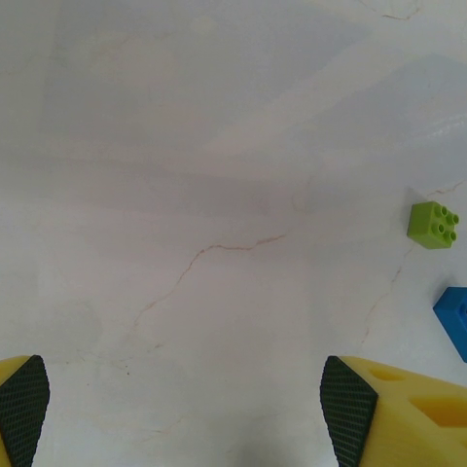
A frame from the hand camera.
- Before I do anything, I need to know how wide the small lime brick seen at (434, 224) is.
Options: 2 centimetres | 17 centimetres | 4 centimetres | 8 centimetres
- 4 centimetres
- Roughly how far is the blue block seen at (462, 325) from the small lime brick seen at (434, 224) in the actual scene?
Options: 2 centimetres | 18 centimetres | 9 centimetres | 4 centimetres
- 9 centimetres
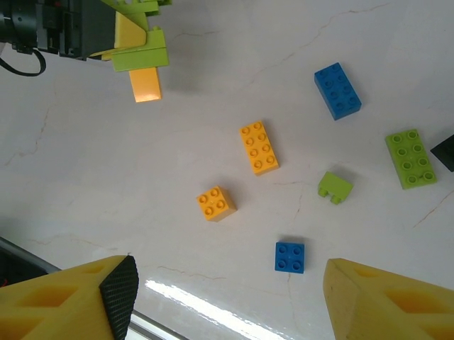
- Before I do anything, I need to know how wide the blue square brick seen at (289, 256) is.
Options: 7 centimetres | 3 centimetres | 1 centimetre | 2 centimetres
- 3 centimetres
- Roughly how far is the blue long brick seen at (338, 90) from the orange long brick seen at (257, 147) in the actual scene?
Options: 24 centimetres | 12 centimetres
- 12 centimetres
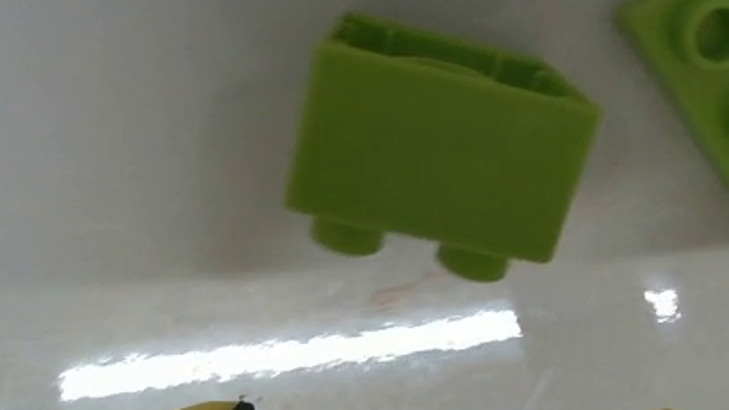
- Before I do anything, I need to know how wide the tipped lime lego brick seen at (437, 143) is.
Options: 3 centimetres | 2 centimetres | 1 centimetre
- 3 centimetres
